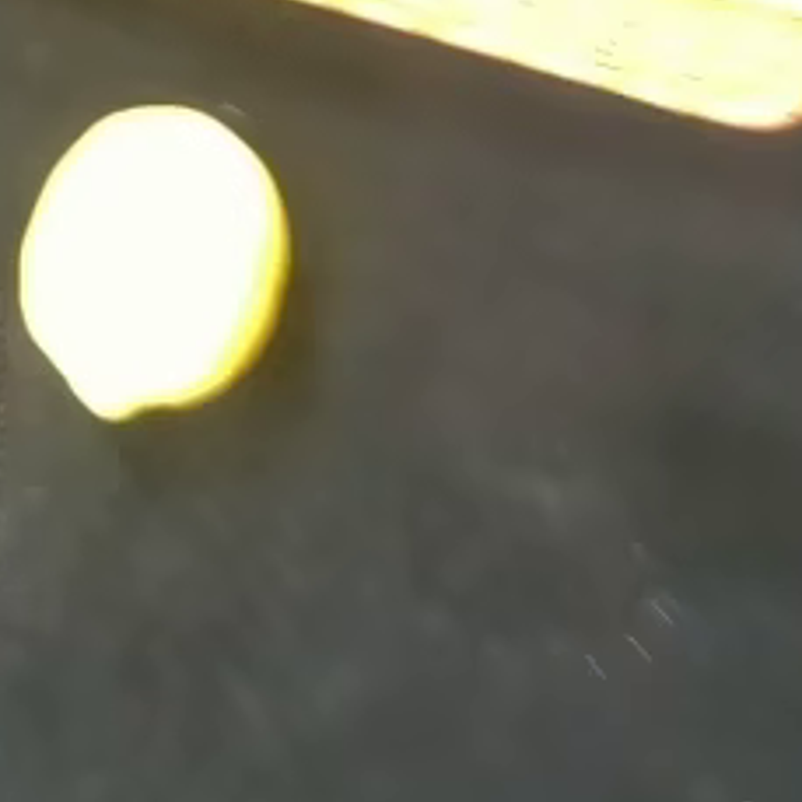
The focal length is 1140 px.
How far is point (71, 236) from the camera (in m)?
0.296
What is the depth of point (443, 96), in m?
0.357
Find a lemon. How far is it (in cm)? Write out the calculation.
Position in the image: (152, 267)
Edge pixels: (53, 362), (257, 159)
Size in the image = sqrt((257 - 53)**2 + (362 - 159)**2) = 288 px
Physical size ~ 7.6 cm
Depth = focal length * physical size / size in the image = 1140 * 7.6 / 288 = 30.1 cm
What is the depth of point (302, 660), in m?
0.313
